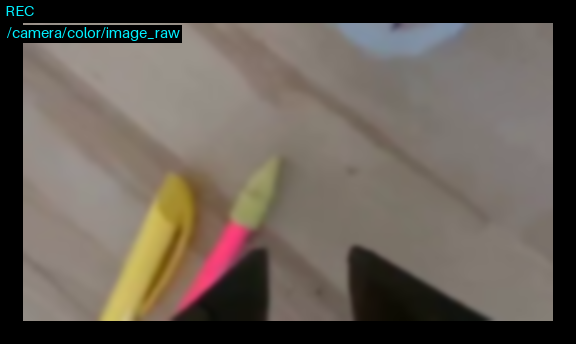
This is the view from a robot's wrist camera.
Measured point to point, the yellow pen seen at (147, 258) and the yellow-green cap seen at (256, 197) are 0.044 m apart.
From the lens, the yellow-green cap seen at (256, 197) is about 0.137 m away.
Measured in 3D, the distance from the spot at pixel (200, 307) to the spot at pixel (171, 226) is 0.075 m.
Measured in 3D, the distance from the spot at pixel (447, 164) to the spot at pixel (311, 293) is 0.060 m.
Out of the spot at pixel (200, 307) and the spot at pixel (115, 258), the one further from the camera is the spot at pixel (115, 258).
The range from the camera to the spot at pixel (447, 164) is 0.127 m.
